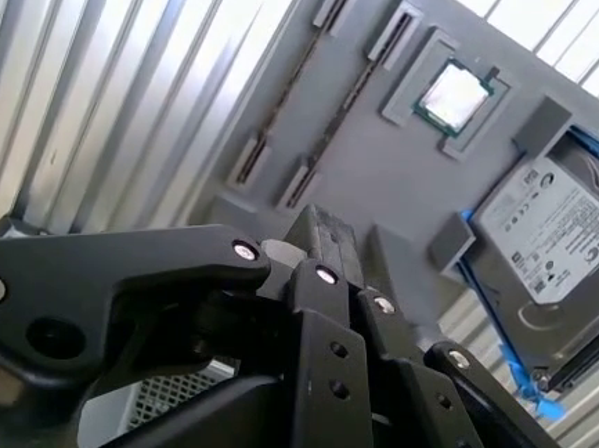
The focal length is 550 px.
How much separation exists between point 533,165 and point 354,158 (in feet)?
0.367

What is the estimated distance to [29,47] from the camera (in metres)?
0.337

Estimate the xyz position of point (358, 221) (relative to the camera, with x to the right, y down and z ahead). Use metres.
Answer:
(0.042, -0.001, 0.386)

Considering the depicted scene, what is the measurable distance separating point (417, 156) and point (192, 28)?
0.533ft

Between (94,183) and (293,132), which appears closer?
(293,132)

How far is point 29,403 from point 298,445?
33mm

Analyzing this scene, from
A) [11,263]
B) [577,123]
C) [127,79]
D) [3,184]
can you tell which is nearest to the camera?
[11,263]

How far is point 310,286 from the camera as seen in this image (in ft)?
0.362

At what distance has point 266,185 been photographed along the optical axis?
374 millimetres

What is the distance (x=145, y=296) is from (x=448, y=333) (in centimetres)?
39.7

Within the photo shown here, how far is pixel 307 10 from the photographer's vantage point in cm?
32.4

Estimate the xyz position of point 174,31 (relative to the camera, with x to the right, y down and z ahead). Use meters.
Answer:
(-0.075, -0.115, 0.333)

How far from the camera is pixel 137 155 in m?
0.370

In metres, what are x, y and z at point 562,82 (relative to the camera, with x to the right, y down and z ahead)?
(0.164, -0.088, 0.345)

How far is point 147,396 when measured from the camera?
31.9 cm

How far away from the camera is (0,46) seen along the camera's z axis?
0.337m

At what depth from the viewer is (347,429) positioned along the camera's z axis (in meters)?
0.075

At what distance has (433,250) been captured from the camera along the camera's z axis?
384 millimetres

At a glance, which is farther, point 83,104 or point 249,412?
point 83,104

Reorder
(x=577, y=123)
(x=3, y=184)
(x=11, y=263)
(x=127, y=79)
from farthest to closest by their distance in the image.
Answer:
(x=3, y=184)
(x=127, y=79)
(x=577, y=123)
(x=11, y=263)

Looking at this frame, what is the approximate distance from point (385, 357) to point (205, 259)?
3.8cm

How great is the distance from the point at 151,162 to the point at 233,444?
12.70 inches

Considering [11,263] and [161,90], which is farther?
[161,90]
